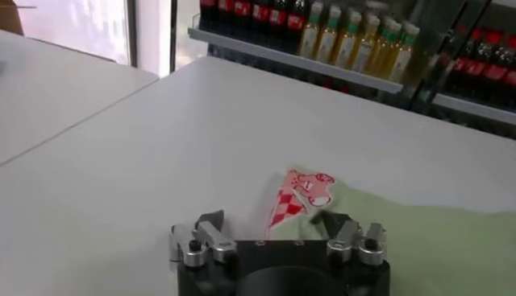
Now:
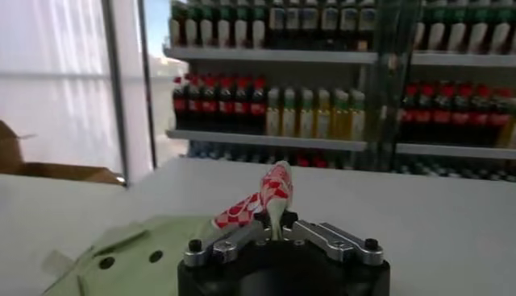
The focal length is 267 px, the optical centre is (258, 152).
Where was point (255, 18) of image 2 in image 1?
out of view
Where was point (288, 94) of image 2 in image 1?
[333, 11]
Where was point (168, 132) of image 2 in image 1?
[190, 30]
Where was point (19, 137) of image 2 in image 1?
[17, 6]
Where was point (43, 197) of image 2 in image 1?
[67, 70]
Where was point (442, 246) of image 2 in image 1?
[496, 204]
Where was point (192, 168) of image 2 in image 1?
[228, 72]
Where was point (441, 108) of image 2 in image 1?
[499, 62]
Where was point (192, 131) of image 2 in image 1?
[216, 35]
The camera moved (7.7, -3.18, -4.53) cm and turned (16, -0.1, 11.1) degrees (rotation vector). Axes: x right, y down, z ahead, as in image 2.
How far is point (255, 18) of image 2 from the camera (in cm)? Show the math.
In image 1: out of view, so can't triangulate
Estimated depth ≈ 109.1 cm
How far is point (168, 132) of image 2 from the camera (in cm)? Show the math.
In image 1: (190, 30)
Lens distortion: small
Without the rotation = (190, 30) rotated by (-16, 0.1, -11.1) degrees = (182, 125)
Disparity in x = 182 - 168 = 14 px
Pixels from centre = 182 - 258 = -76 px
Depth = (focal length * move right - pixels from centre * move ahead) / disparity = (267 * 7.7 - (-76) * (-4.53)) / 14 = (2055.9 - 344.28) / 14 = 1711.62 / 14 = 122.3 cm
